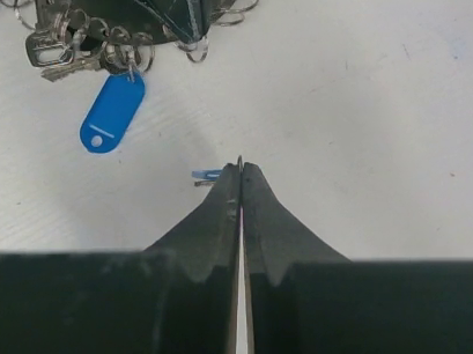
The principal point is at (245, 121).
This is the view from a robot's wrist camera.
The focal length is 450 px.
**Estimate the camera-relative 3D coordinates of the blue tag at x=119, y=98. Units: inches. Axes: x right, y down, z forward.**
(-2.7, -0.5, 9.6)

